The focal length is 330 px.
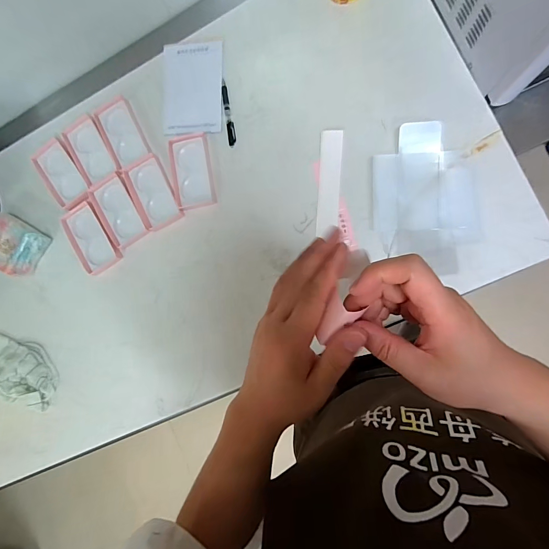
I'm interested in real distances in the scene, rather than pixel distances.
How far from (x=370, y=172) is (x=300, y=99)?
0.673 feet

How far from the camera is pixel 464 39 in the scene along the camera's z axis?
0.58 meters

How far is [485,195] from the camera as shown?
595 millimetres

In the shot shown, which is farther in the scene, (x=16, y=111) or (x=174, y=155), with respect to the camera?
(x=16, y=111)

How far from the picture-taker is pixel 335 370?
25.4 cm

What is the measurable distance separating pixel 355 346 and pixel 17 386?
809 mm

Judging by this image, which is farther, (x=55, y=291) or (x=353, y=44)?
(x=55, y=291)

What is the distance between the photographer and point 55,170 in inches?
28.61

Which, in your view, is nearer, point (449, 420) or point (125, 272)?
point (449, 420)

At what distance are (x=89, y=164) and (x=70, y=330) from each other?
1.219 ft

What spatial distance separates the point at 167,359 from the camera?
0.70 metres

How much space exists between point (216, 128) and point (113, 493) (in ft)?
7.01

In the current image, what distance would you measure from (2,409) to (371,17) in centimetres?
113.3

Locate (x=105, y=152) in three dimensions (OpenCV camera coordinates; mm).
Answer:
(-371, -267, 721)

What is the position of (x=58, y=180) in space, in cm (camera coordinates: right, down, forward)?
(-47.8, -20.7, 72.6)

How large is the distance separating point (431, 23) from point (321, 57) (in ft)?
0.67

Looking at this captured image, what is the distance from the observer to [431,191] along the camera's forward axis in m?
0.61

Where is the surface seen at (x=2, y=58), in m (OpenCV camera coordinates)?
(-0.619, -0.491, 0.747)

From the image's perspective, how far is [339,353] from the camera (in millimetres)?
249

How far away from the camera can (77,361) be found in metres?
0.74

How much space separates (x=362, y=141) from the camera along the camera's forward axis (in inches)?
24.69

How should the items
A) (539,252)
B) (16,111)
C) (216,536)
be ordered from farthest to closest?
(16,111), (539,252), (216,536)

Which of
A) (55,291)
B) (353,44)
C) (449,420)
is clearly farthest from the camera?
(55,291)
